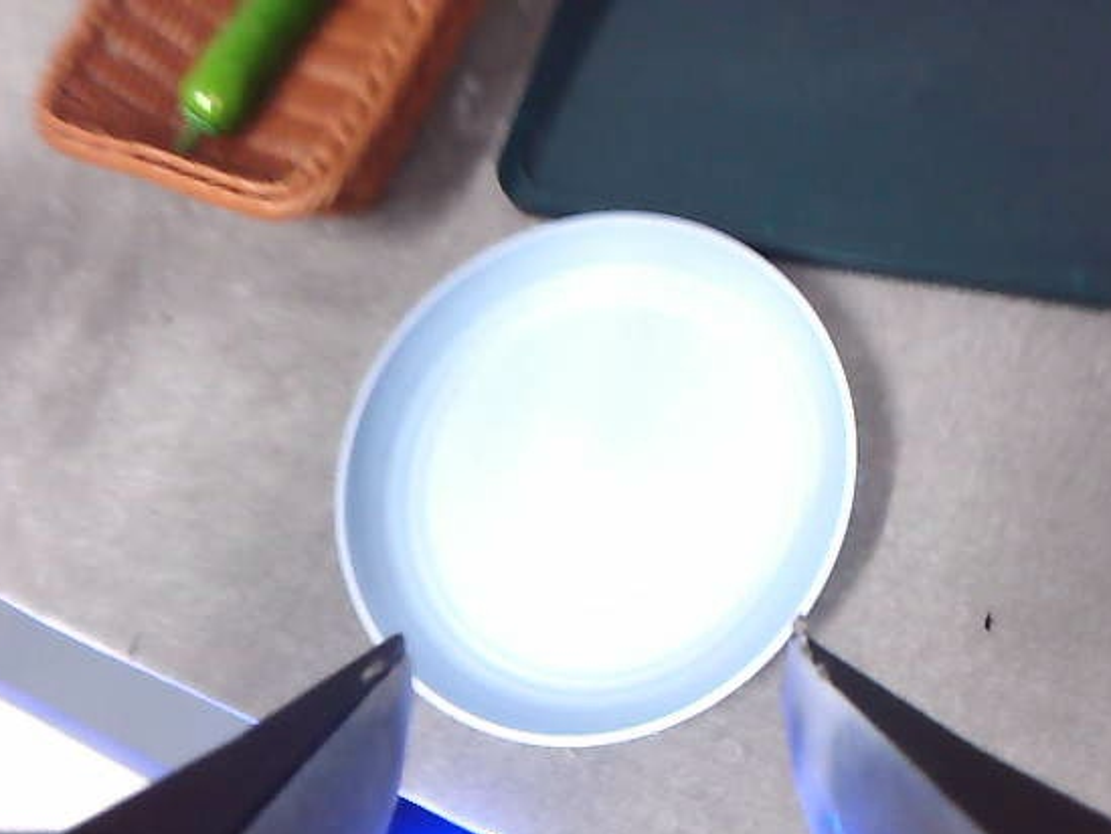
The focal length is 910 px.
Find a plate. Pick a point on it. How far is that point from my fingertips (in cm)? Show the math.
Where the fingertips would meet: pixel (606, 702), depth ~ 12.3 cm
Plate: pixel (597, 454), depth ~ 35.8 cm
Ahead = object depth - fingertip depth = 35.8 - 12.3 = 23.5 cm
Right of the fingertips ~ -0.1 cm
Down from the fingertips ~ -4.1 cm
Total distance = sqrt(ahead**2 + right**2 + down**2) = sqrt(23.5**2 + (-0.1)**2 + (-4.1)**2) = 23.9 cm
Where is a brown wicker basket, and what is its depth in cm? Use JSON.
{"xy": [324, 142], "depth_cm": 36.0}
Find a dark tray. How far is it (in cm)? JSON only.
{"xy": [1020, 146], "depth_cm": 32.9}
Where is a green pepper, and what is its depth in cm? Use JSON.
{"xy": [229, 79], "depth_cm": 43.7}
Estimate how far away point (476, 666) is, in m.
0.347
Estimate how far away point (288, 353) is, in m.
0.422
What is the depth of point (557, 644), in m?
0.342
